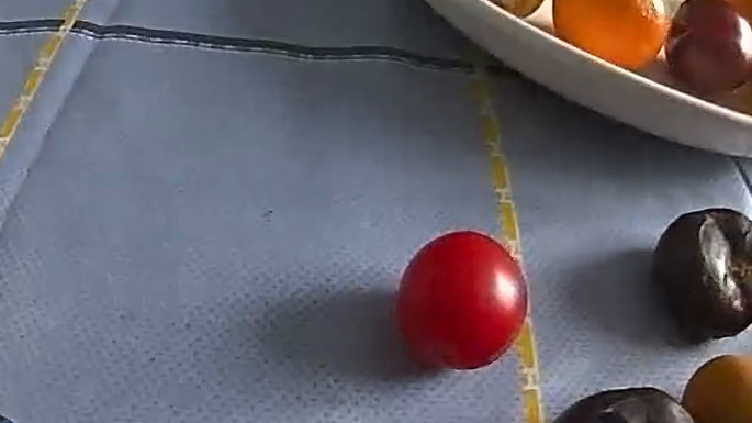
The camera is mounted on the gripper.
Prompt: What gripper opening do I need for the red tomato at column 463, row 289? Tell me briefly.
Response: 1.2 in

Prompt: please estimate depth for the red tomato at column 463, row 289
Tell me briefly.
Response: I'd estimate 5.7 in.

